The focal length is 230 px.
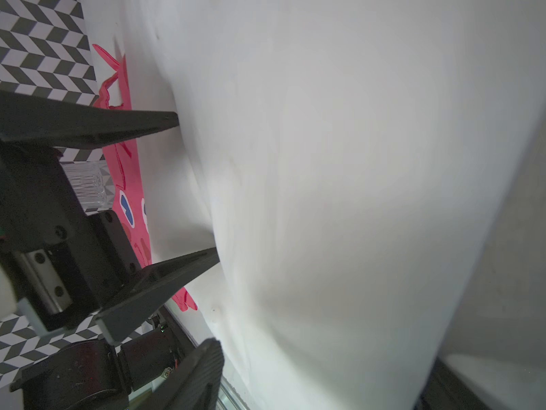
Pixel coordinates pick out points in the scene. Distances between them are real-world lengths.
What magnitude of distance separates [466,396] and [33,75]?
2.414ft

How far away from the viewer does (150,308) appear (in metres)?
0.141

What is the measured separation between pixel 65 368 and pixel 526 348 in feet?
1.280

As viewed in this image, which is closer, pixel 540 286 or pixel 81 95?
pixel 540 286

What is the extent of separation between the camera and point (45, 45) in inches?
19.05

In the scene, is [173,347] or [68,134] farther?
[173,347]

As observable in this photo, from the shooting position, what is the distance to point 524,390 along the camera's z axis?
0.064m

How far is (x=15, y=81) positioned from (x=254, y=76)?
2.140 ft

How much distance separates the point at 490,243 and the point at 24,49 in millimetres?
733

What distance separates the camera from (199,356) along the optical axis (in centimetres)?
7.9

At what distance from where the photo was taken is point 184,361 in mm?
76

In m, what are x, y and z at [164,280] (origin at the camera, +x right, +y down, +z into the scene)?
(-0.067, 0.044, 0.144)

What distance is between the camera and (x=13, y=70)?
462 millimetres

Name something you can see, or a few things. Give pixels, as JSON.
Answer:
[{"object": "white folded raincoat", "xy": [340, 178]}]

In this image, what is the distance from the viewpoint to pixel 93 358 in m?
0.276

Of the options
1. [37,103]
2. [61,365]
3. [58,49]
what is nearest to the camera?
[37,103]

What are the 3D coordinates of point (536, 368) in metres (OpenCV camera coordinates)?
(0.075, 0.044, 0.062)

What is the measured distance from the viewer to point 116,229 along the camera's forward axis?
166 mm
